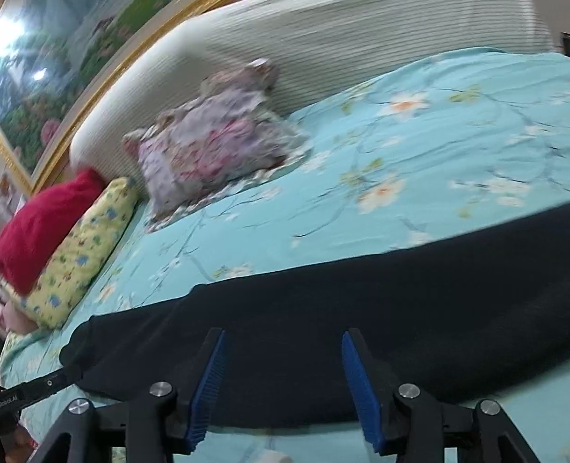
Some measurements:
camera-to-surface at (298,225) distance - 377 millimeters
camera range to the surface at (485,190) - 234 millimeters
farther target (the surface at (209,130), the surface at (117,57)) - the surface at (117,57)
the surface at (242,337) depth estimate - 246 millimeters
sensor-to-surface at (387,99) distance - 502 millimeters
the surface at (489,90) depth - 357 millimeters
